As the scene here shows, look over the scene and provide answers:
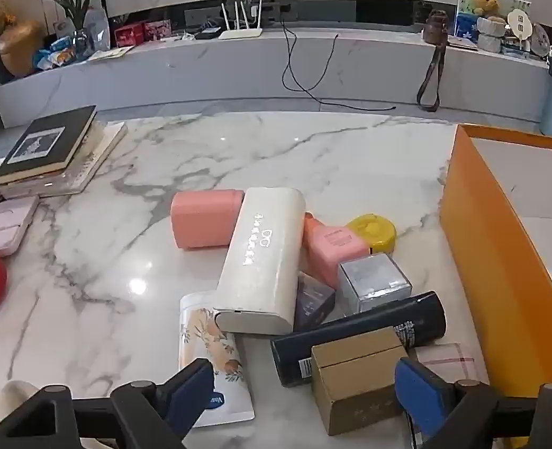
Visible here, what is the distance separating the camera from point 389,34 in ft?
5.544

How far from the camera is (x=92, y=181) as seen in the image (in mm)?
555

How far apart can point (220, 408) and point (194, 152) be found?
0.411 m

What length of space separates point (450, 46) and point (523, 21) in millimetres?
480

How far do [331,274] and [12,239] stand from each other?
0.404 meters

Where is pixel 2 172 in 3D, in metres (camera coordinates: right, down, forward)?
(-0.429, -0.094, 0.510)

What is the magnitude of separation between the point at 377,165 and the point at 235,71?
144.8 cm

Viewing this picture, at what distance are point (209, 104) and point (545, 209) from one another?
167.9 cm

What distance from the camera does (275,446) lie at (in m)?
0.245

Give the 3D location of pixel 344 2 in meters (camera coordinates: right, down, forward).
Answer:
(0.317, -1.121, 1.744)

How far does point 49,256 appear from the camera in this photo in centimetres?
42.5

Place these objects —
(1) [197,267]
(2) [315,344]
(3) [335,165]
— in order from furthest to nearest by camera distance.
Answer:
1. (3) [335,165]
2. (1) [197,267]
3. (2) [315,344]

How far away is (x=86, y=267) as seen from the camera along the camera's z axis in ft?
1.325

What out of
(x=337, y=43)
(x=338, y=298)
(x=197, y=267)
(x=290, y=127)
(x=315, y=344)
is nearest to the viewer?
(x=315, y=344)

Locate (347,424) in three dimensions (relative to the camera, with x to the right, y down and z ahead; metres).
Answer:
(0.047, 0.133, 0.237)

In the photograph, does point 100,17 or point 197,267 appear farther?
point 100,17

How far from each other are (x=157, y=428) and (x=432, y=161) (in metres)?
0.533

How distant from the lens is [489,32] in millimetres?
1533

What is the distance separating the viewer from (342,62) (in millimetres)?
1677

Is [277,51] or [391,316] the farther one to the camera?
[277,51]

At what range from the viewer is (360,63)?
5.464 feet

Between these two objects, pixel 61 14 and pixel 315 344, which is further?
pixel 61 14

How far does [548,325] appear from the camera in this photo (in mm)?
189
